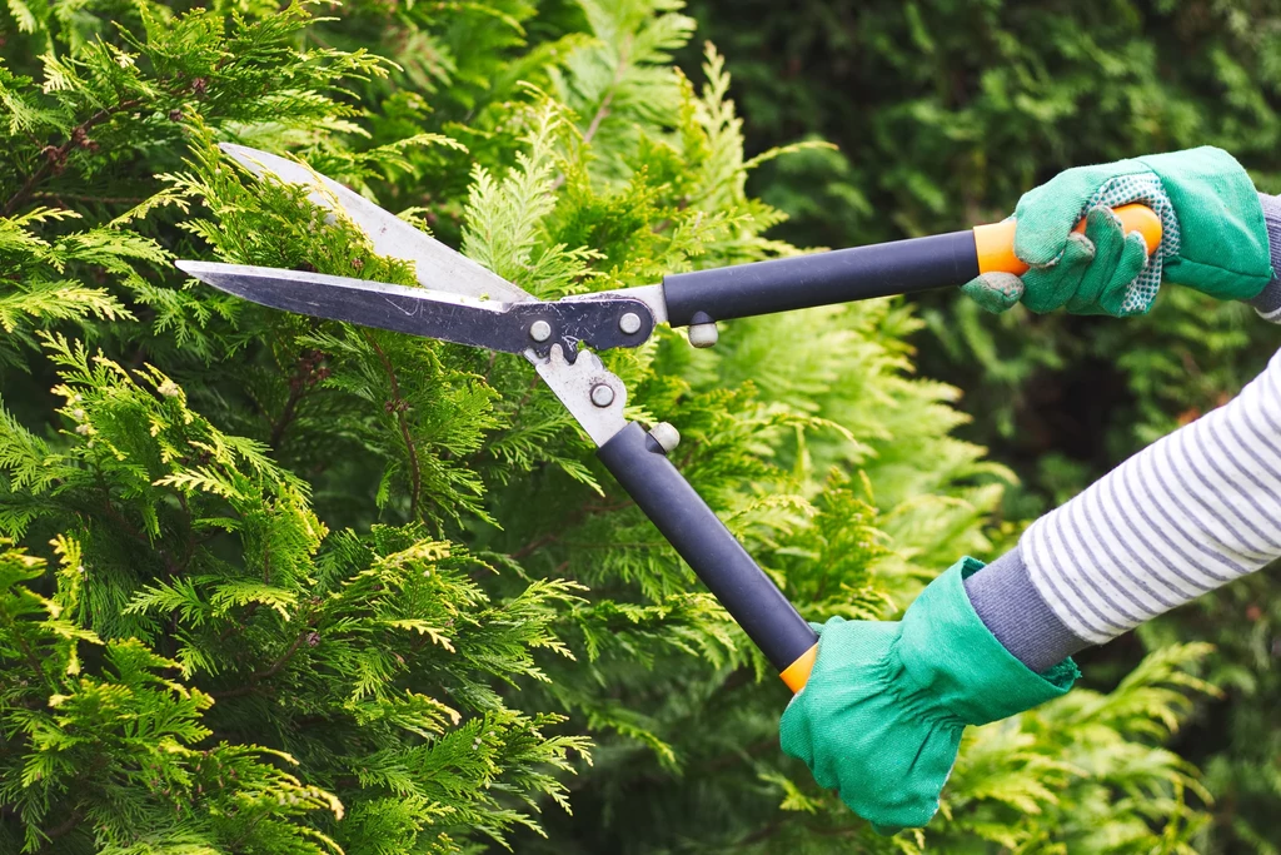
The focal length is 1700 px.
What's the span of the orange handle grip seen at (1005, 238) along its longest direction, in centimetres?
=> 10.7 cm
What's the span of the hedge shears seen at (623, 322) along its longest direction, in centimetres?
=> 56.2 cm
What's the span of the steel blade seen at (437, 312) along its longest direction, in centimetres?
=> 27.6 cm
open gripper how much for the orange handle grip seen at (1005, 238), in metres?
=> 0.031 m
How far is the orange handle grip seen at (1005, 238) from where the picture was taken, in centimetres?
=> 99.0 cm
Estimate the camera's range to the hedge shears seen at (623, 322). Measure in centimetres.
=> 99.6 cm
